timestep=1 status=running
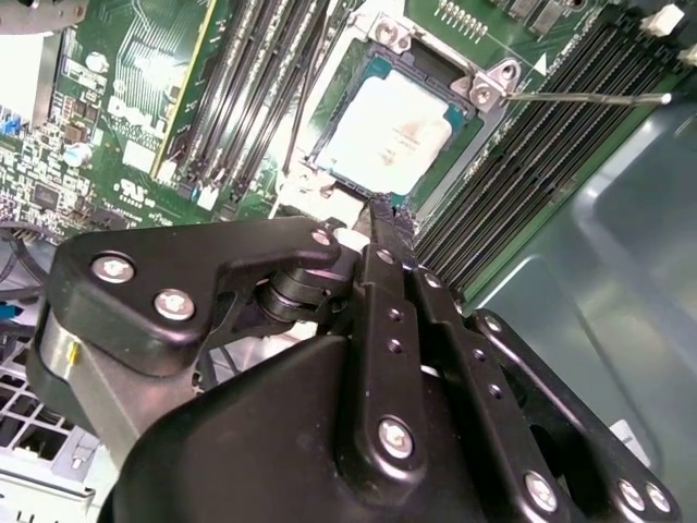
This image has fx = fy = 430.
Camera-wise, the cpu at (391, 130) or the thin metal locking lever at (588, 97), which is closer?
The thin metal locking lever.
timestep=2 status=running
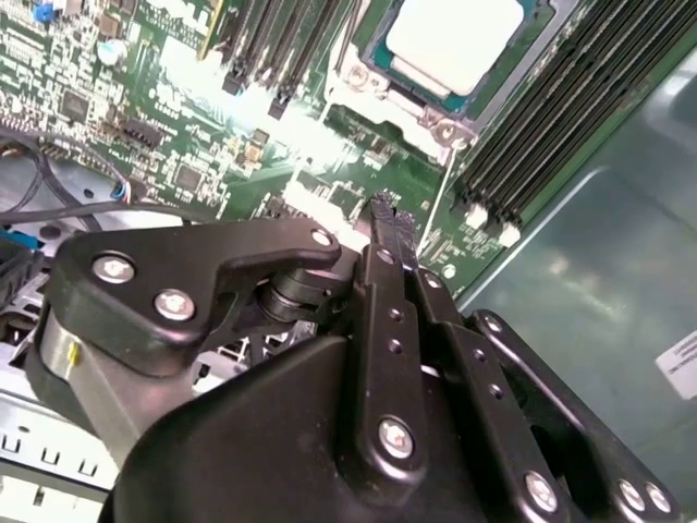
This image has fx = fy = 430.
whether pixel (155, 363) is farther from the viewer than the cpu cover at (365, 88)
No.
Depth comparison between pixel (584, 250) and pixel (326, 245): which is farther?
Pixel (584, 250).
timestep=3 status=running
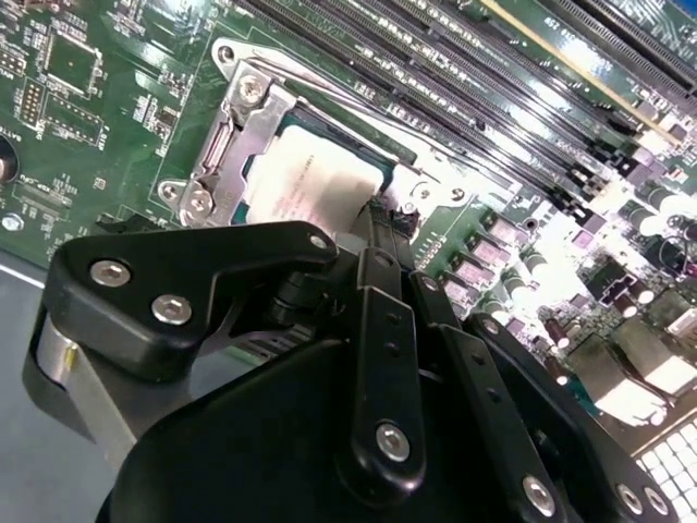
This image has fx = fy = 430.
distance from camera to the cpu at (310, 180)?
153 millimetres.
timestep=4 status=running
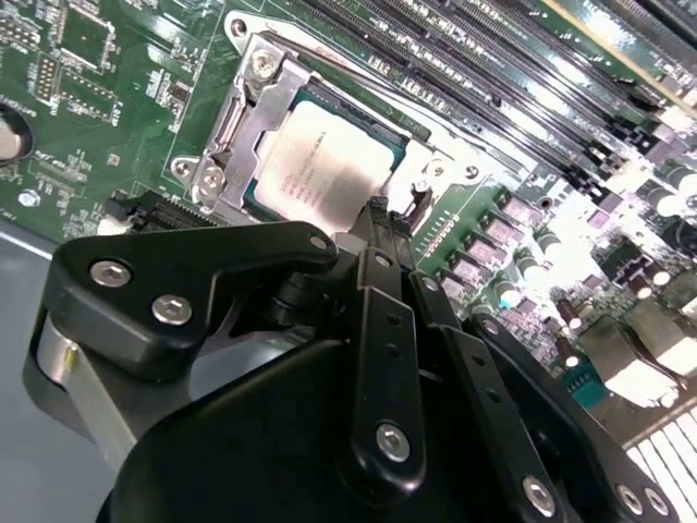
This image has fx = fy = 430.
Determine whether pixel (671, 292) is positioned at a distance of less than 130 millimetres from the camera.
No.
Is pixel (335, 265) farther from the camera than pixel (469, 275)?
No.
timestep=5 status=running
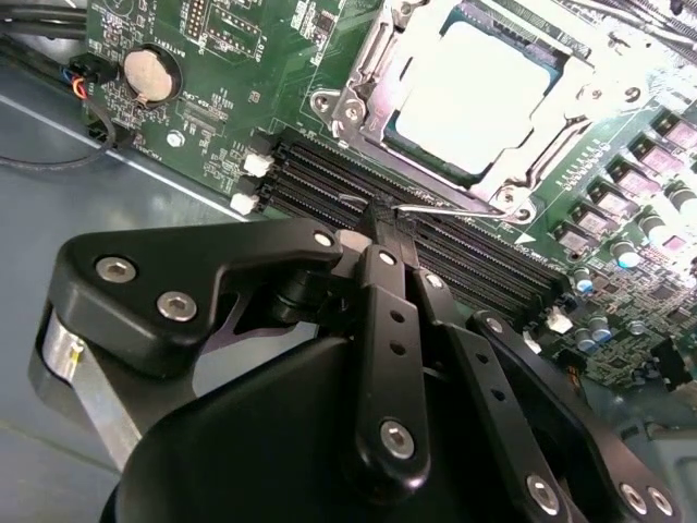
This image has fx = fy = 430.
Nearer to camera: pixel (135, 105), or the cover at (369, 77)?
The cover at (369, 77).
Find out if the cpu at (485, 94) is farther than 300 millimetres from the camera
No.
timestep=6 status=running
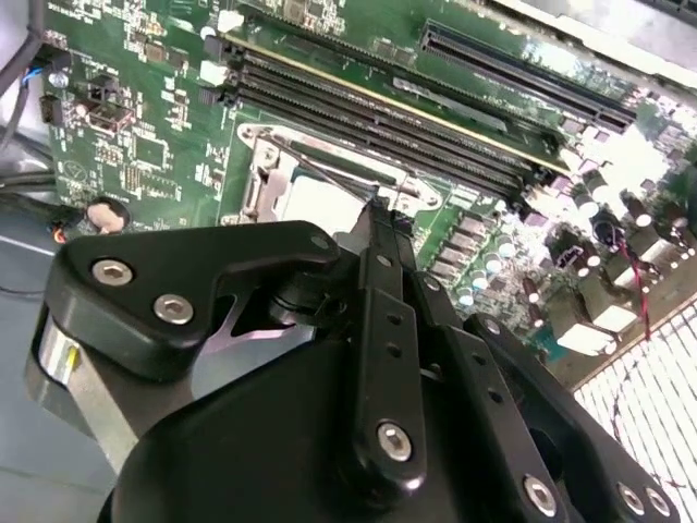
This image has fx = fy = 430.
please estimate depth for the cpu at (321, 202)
213 millimetres.
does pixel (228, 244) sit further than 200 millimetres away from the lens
No.
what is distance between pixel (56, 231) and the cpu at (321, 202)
148 millimetres.
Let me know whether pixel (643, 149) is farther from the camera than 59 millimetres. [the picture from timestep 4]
Yes.
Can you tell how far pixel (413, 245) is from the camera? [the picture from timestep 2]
144 millimetres.
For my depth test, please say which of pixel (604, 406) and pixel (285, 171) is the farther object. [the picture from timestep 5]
Pixel (604, 406).
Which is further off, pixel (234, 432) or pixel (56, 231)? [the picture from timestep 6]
Pixel (56, 231).
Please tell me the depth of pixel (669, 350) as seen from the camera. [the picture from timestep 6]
194 millimetres.
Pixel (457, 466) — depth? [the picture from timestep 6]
72 millimetres.
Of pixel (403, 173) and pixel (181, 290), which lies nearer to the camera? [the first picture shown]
Pixel (181, 290).
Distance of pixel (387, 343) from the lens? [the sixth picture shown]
82 millimetres.
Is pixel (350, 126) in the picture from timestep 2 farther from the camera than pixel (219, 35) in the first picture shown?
Yes.
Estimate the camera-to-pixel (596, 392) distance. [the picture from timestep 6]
227 millimetres.
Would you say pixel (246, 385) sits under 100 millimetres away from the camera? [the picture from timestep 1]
Yes.
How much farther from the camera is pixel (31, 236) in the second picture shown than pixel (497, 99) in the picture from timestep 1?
60 millimetres.
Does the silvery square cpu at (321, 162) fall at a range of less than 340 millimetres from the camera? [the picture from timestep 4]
Yes.
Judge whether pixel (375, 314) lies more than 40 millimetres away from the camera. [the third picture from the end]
Yes.
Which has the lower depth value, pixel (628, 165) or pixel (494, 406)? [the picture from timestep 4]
Pixel (494, 406).
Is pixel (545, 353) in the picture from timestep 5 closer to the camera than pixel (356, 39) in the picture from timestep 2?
No.
